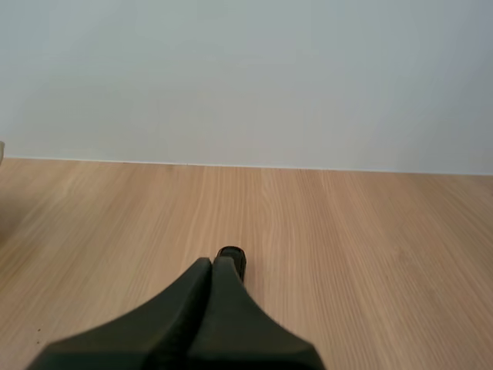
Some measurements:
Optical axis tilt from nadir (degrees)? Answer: 56°
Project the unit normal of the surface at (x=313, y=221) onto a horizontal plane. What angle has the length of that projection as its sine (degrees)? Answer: 0°
